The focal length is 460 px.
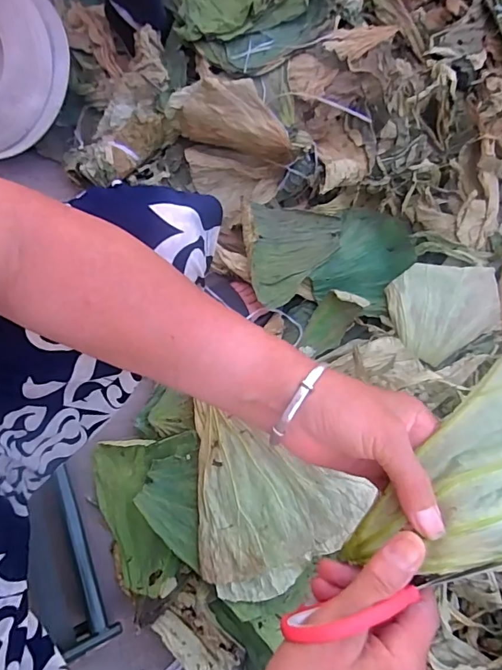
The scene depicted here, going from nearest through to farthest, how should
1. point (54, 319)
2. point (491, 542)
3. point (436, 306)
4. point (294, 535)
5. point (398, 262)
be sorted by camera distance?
point (491, 542)
point (54, 319)
point (294, 535)
point (436, 306)
point (398, 262)

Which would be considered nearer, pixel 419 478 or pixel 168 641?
pixel 419 478

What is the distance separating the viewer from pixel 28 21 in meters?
0.843

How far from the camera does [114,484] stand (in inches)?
28.29

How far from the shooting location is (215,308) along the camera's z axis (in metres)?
0.298

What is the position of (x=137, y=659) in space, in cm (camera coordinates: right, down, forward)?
(-16.0, 46.0, 65.3)

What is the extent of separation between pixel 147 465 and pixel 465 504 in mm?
540

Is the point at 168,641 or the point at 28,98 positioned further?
the point at 28,98

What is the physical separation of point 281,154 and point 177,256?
1.741 ft

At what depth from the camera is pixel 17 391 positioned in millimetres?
391

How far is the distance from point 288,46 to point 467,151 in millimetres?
389

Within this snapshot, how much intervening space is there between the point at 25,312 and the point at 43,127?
2.343 ft

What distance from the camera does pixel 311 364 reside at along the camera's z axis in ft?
0.954

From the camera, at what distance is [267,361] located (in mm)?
286

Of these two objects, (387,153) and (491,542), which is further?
(387,153)

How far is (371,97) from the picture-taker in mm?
786

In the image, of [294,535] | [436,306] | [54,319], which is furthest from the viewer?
[436,306]

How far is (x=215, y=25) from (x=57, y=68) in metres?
0.309

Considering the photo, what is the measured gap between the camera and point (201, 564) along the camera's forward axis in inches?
24.45

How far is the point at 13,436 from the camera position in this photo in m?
0.427

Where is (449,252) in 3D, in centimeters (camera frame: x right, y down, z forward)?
(34.6, -14.4, 79.1)

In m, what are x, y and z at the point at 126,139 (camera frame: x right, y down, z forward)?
(-0.219, -0.344, 0.833)

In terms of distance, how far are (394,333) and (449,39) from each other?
0.648 m
